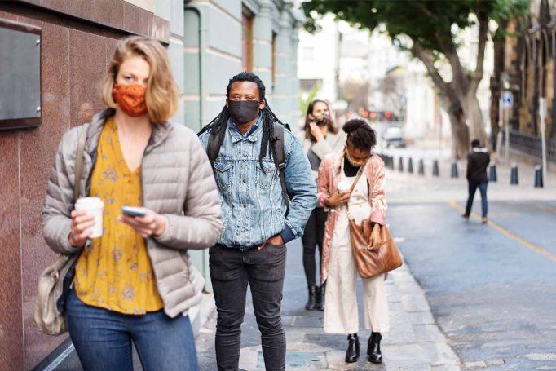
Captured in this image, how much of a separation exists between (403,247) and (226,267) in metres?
8.32

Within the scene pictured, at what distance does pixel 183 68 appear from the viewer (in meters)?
7.38

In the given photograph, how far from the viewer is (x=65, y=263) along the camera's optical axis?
323 centimetres

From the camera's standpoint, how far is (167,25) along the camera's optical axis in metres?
6.72

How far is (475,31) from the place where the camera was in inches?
2987

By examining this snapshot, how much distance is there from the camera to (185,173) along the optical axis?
3.23 m

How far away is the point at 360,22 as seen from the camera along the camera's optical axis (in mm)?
31672

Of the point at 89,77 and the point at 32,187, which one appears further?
the point at 89,77

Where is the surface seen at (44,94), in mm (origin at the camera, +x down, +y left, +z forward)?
(-448, 1146, 4555)

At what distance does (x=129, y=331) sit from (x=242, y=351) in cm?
340

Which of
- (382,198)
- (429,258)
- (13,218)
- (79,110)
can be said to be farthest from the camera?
(429,258)

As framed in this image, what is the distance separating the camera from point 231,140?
4691 mm

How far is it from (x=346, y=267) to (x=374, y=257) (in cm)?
26

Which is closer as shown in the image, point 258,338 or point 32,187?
point 32,187

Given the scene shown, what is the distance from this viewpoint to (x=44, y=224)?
3.20 m

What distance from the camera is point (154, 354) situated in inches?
126

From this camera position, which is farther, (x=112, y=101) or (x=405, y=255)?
(x=405, y=255)

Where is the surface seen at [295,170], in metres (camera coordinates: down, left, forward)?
(-0.08, -0.09, 4.84)

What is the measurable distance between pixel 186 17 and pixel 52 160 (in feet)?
12.0

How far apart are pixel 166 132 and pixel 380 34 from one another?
3116 cm

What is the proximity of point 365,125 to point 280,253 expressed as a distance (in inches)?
67.0

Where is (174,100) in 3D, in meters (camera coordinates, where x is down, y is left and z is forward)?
(-0.29, 0.35, 3.18)

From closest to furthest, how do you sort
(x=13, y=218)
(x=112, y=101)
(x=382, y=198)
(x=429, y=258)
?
(x=112, y=101) → (x=13, y=218) → (x=382, y=198) → (x=429, y=258)
